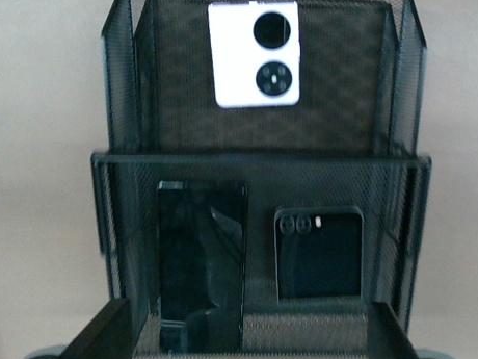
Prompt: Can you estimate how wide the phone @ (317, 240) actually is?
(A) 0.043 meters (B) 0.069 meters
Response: (B)

